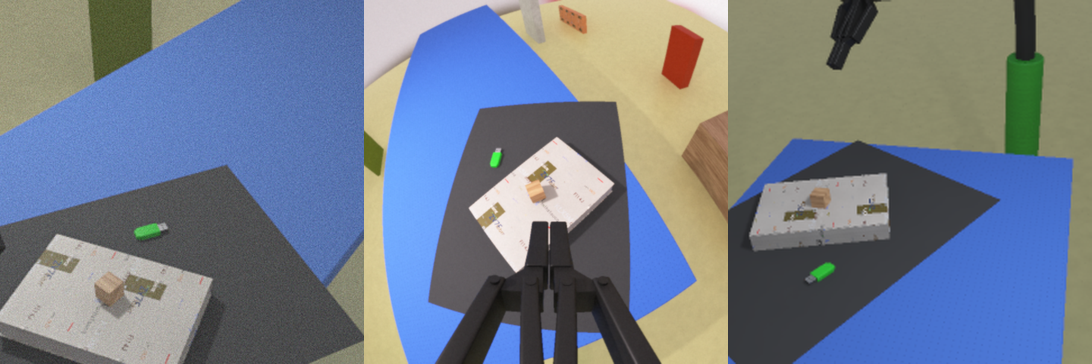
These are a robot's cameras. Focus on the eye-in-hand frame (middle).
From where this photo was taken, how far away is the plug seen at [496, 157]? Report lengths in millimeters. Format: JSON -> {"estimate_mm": 422}
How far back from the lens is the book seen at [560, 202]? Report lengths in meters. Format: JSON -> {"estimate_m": 0.334}
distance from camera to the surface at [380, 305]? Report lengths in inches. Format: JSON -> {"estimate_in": 44.7}
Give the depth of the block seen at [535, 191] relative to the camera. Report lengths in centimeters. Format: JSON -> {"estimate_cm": 32.4}
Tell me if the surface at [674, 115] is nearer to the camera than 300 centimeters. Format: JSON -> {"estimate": true}
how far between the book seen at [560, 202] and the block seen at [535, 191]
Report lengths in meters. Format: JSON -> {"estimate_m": 0.044}
